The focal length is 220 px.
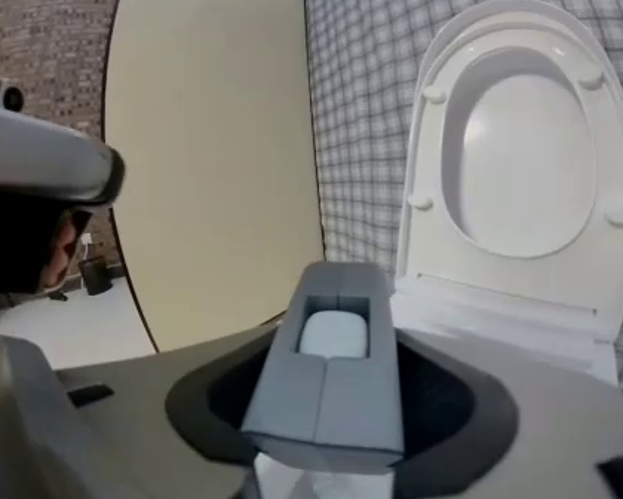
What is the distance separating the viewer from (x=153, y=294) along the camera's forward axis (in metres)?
0.68

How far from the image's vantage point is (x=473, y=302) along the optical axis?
0.30m

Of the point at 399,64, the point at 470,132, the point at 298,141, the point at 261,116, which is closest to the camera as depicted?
the point at 470,132

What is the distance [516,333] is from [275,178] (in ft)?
3.04

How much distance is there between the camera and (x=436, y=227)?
1.105 ft

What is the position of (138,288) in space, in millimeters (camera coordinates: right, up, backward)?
(-557, -140, -647)

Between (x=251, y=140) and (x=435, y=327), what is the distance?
86.7cm

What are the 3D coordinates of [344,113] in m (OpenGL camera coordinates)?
(0.127, 0.553, -0.800)

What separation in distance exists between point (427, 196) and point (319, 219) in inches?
32.14

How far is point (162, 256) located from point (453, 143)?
2.790ft

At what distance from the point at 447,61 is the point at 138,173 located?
2.758ft

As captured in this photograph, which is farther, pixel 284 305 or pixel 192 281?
pixel 284 305

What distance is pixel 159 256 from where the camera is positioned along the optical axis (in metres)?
0.68

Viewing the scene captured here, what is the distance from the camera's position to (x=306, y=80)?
2.989ft

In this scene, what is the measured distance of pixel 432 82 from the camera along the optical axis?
0.28 m

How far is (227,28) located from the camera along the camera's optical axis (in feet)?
2.01

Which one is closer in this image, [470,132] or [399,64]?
[470,132]

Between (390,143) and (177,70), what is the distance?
78.1cm

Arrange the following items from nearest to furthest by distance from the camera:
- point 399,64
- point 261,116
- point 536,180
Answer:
point 536,180 → point 399,64 → point 261,116

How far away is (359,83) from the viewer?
2.237 ft

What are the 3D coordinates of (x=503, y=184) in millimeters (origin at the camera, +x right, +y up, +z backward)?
(305, 95, -269)

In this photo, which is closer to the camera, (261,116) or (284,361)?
(284,361)

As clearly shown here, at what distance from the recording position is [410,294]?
37.7 centimetres
